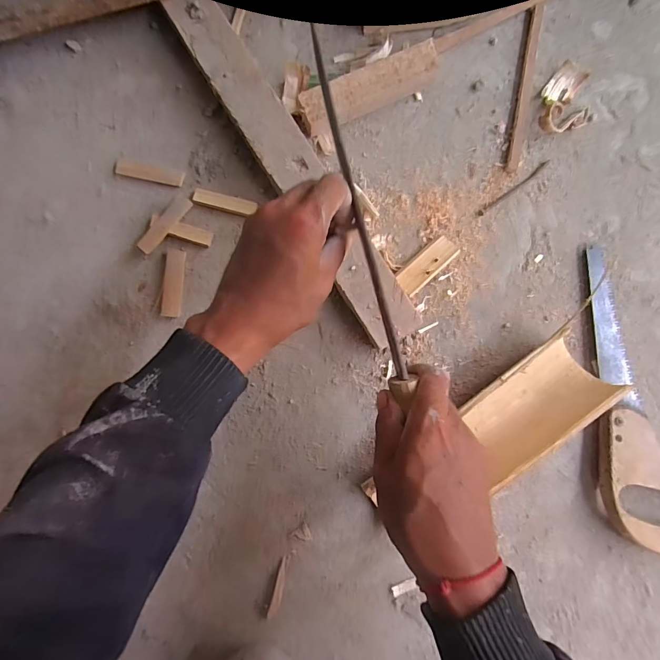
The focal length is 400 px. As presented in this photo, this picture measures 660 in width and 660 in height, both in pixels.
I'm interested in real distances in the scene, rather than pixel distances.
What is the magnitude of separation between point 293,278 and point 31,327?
0.346 meters

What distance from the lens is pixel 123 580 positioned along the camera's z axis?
8.71 inches

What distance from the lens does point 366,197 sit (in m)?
0.440

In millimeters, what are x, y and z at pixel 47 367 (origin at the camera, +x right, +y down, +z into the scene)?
(-308, 40, 433)

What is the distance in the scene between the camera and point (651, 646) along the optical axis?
399mm

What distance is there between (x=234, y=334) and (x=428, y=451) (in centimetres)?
14.9

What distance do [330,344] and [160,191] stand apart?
0.257 metres

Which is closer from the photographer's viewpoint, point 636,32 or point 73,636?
point 73,636

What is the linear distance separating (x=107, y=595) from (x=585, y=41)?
67.9 centimetres

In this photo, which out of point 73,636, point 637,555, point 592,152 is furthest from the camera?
point 592,152

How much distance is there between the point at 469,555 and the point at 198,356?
0.212 m

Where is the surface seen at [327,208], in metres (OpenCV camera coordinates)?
(-0.002, -0.084, 0.276)

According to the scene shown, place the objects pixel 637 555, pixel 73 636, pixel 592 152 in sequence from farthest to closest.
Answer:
pixel 592 152
pixel 637 555
pixel 73 636

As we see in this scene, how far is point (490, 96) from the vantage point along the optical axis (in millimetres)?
462

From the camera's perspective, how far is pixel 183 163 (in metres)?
0.450

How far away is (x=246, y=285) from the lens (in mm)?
267

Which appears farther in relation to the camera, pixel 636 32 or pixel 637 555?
pixel 636 32

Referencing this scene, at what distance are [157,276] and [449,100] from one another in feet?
1.271

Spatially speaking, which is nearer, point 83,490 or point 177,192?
point 83,490

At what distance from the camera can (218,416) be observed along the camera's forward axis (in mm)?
271

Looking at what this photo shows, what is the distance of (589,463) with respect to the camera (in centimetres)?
41.8

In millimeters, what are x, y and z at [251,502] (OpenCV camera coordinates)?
(-82, 181, 418)

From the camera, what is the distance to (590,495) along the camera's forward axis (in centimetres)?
41.5
